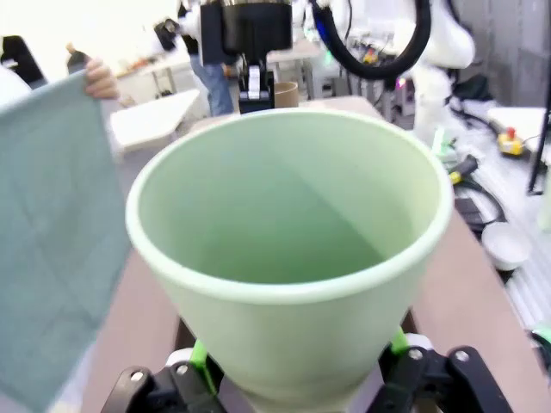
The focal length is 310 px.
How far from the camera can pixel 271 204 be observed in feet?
0.413

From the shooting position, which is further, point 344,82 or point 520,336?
point 344,82

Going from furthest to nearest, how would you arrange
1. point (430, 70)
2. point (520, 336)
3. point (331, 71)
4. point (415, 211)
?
1. point (331, 71)
2. point (430, 70)
3. point (520, 336)
4. point (415, 211)

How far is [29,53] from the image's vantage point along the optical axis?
1.984 meters

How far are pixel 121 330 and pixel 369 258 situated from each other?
0.418 meters

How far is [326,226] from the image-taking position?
5.14 inches

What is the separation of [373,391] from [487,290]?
21.8 cm

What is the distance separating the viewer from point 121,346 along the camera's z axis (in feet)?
1.259

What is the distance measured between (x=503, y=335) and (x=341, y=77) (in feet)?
7.299

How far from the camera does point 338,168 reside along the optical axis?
0.370ft

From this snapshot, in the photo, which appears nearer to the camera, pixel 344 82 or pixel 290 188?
pixel 290 188

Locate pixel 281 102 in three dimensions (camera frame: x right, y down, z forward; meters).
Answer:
(0.014, -0.221, 0.612)

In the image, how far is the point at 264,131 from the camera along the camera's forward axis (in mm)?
109

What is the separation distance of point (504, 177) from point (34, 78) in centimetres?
344.0

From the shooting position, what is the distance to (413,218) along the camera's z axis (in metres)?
0.092

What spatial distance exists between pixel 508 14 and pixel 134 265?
4.118 meters

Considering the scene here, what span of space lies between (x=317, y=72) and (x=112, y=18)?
3.450m

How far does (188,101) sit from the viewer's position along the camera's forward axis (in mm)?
1388

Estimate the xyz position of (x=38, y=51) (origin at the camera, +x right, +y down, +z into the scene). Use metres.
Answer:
(-3.683, -2.495, 3.373)

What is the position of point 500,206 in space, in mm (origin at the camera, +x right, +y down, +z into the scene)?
(587, -12, 667)

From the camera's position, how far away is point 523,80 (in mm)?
2587

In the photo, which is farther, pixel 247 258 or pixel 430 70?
pixel 430 70

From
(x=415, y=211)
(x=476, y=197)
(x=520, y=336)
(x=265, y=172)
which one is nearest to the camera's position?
(x=415, y=211)
